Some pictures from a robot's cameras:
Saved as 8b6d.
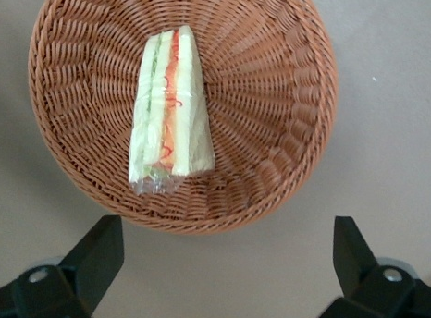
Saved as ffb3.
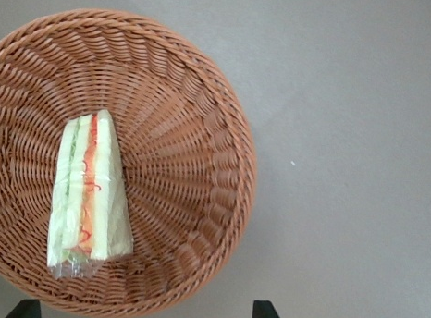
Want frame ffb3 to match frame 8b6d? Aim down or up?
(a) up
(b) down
(b) down
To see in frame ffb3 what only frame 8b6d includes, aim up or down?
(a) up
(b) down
(b) down
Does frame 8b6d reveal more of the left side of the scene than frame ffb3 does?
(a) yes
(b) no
(a) yes
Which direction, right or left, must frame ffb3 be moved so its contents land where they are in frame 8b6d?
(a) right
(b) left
(a) right
